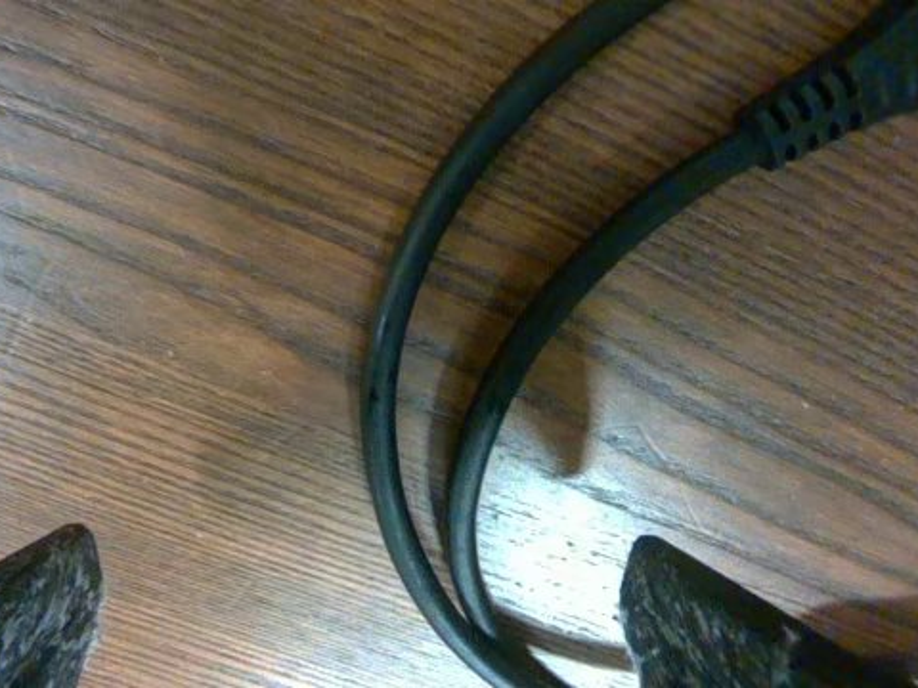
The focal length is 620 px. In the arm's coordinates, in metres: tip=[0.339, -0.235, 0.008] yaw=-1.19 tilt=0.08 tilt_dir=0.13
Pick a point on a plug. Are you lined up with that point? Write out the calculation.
Plug: pixel (905, 64)
Going straight down, the gripper lands at: (367, 510)
Offset right in the picture ≈ 0.066 m
Offset up in the picture ≈ 0.071 m
Picture right, in the arm's axes = (cos(yaw), sin(yaw)) = (cos(-1.19), sin(-1.19)) = (0.372, -0.928)
Picture up, in the arm's axes = (-sin(yaw), cos(yaw)) = (0.928, 0.372)
Move = offset right × picture right + offset up × picture up = 0.066 × (0.372, -0.928) + 0.071 × (0.928, 0.372) = (0.090, -0.035) m
New position = tip + move = (0.339, -0.235) + (0.090, -0.035) = (0.429, -0.270) m
Distance to move = √(0.090² + (-0.035)²) = 0.097 m
Lined up (within 0.02 m)? 0.097 ≥ 0.02, so no
